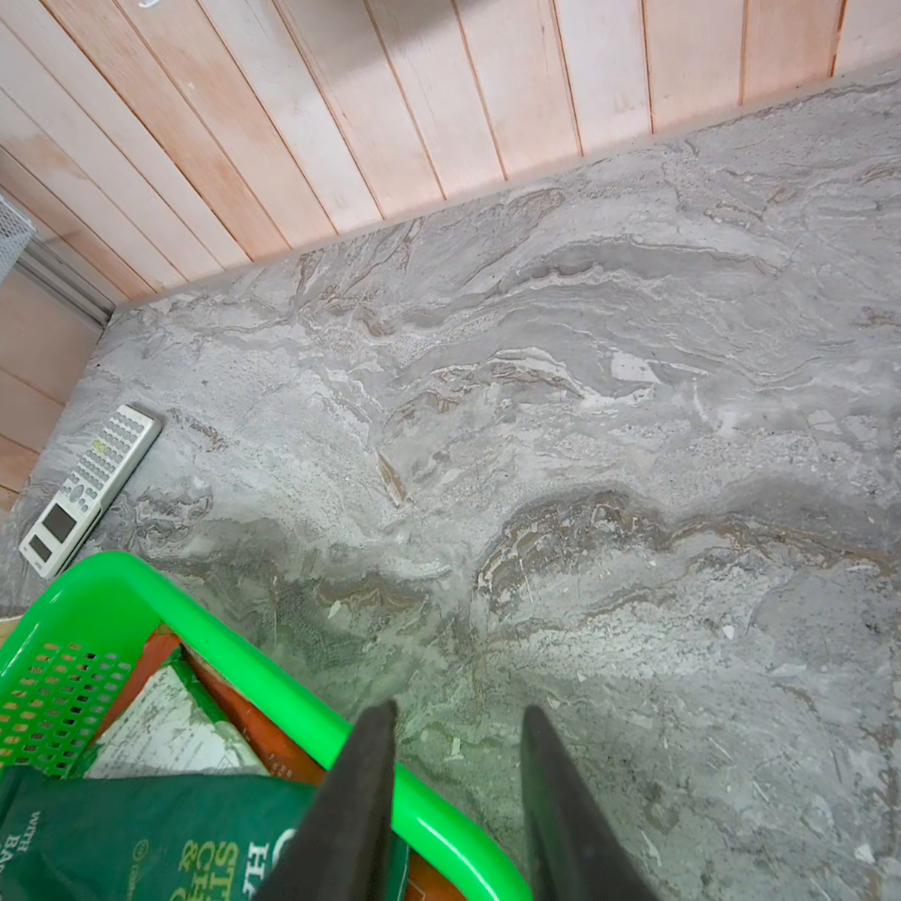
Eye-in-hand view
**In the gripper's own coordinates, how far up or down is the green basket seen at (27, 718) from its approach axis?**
down 20.1cm

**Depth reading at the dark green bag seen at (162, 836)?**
about 24.6cm

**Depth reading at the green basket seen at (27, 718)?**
about 32.0cm

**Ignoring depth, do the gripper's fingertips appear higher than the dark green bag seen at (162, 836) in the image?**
yes

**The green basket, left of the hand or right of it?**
left

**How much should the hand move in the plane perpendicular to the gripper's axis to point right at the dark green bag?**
left 14.5cm / down 18.3cm

